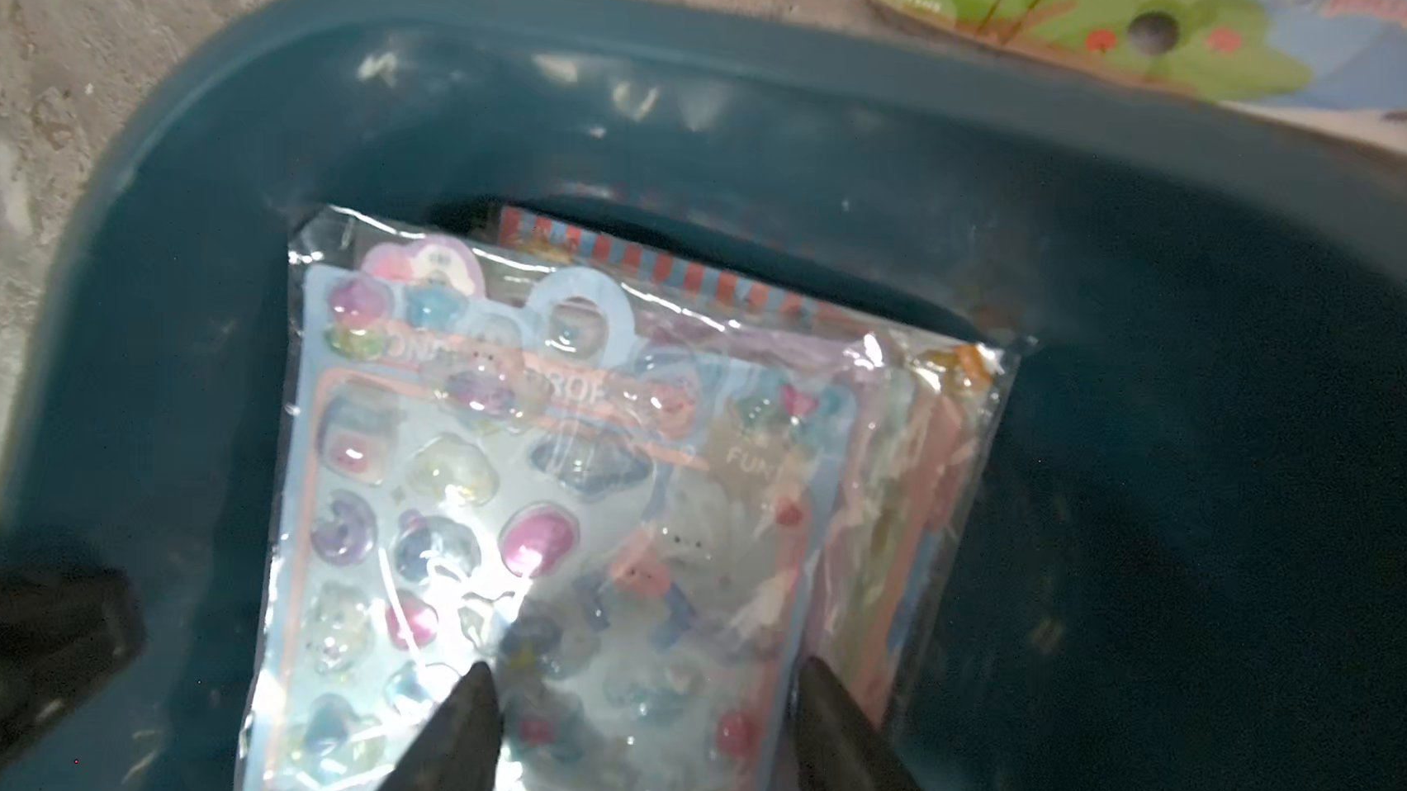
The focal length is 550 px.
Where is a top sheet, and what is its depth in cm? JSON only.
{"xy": [542, 508], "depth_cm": 9.0}
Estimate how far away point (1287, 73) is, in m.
0.094
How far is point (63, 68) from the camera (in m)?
0.173
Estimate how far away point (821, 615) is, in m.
0.091
